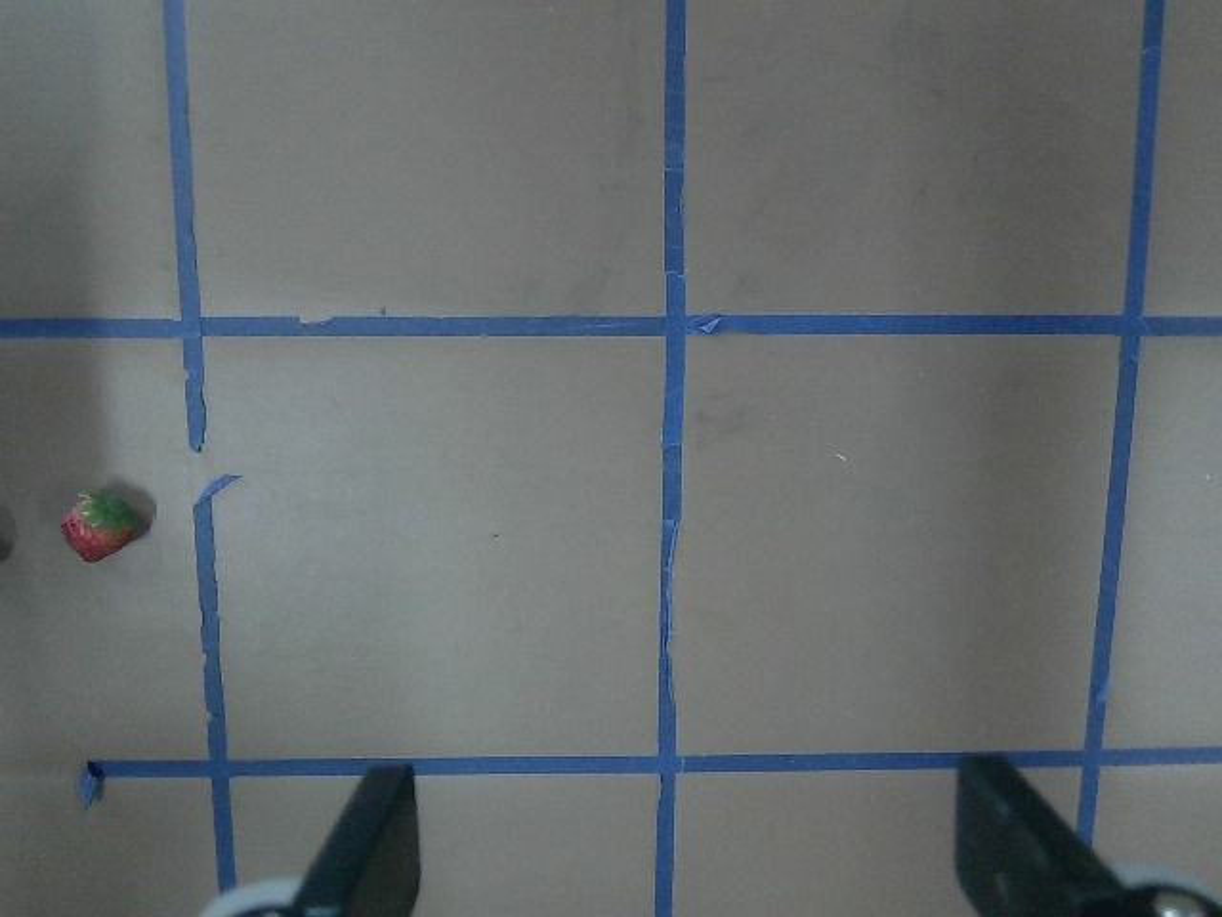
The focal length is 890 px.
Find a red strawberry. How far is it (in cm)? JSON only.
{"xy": [100, 524], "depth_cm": 43.4}
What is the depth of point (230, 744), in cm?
48.4
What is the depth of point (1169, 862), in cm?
51.0
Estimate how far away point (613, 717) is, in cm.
48.7
